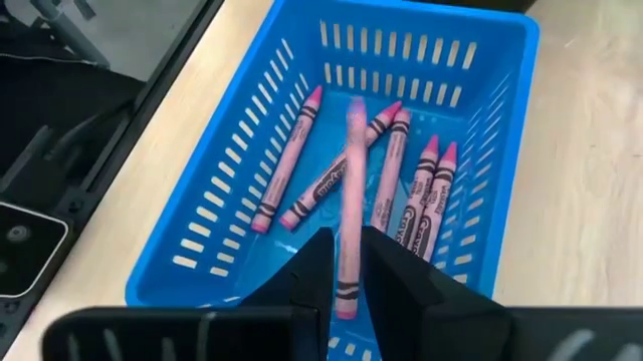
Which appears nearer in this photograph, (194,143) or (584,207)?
(584,207)

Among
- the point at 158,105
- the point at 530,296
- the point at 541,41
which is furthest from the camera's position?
the point at 158,105

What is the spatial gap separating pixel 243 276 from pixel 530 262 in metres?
0.134

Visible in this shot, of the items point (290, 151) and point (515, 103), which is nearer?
point (515, 103)

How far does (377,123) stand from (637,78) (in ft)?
0.448

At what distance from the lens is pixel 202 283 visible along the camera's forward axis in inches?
5.50

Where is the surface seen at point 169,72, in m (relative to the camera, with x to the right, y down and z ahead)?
(-0.105, -0.077, 0.225)

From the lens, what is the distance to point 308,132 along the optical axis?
18.6 centimetres

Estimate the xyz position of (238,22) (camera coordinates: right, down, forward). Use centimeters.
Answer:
(-5.9, -11.6, 23.4)

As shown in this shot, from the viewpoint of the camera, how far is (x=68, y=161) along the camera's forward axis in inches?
7.31

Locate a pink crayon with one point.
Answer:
[349, 201]

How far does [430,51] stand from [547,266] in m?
0.110

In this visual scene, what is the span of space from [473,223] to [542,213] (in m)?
0.063

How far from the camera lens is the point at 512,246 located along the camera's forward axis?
0.149m

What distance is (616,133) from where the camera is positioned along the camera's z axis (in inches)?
6.27

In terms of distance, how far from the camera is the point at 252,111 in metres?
0.152

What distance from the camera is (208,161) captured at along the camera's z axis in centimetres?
13.2

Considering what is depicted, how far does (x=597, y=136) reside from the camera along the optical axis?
16.0 centimetres
